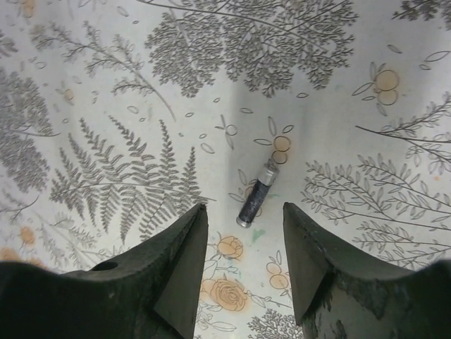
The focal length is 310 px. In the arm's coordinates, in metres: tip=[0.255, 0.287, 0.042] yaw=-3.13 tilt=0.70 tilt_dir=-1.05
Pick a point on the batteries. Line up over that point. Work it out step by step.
Batteries: at (257, 198)
Where the gripper would land: (268, 188)
Error right in the image ≈ -0.006 m
Error up in the image ≈ -0.006 m
Image right, in the arm's axes = (cos(yaw), sin(yaw)) = (cos(-3.13), sin(-3.13)) = (-1.000, -0.012)
Image up, in the arm's axes = (-sin(yaw), cos(yaw)) = (0.012, -1.000)
Move = error right × image right + error up × image up = -0.006 × (-1.000, -0.012) + (-0.006) × (0.012, -1.000) = (0.006, 0.006) m
Target = tip + move = (0.255, 0.287) + (0.006, 0.006) = (0.261, 0.293) m
Length of the move = √(0.006² + 0.006²) = 0.008 m
Lined up before moving (within 0.02 m)? 0.008 < 0.02, so yes
